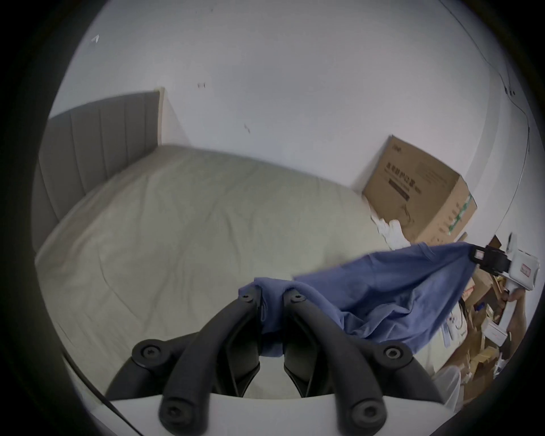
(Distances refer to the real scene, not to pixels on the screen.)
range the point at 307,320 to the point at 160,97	118 centimeters
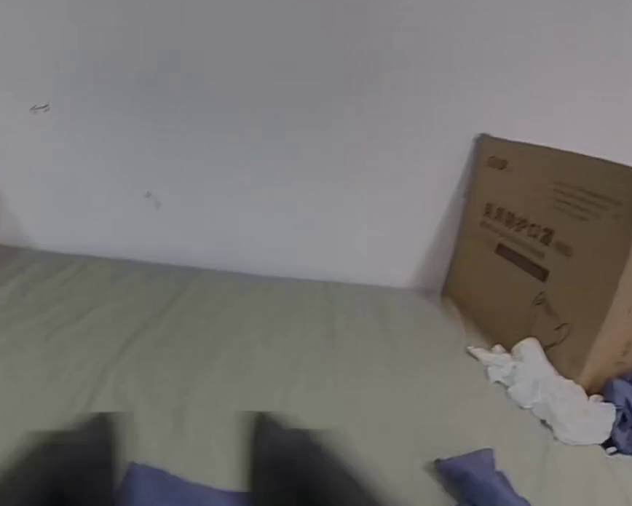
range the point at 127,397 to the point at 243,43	86 centimeters
